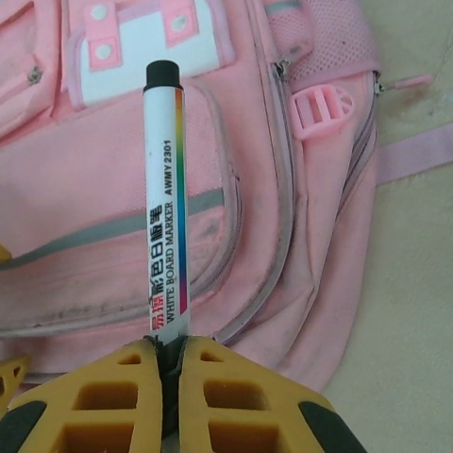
How long is the marker? Reply in plain English.
Answer: Lengthwise, the marker comes in at around 69 millimeters.
